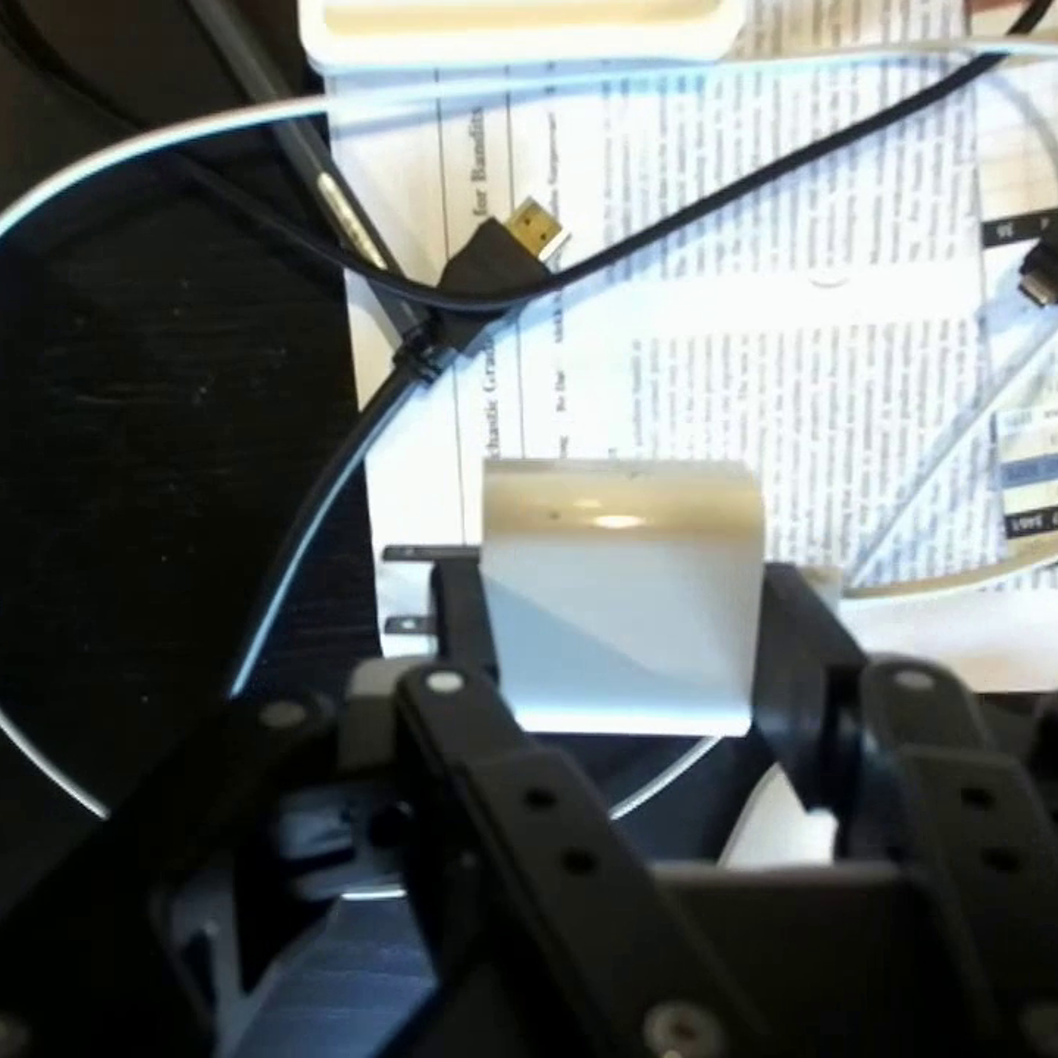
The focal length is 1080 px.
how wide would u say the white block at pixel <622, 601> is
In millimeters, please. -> It measures about 41 millimeters.
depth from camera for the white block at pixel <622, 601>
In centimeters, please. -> Somewhere near 16.0 centimeters.
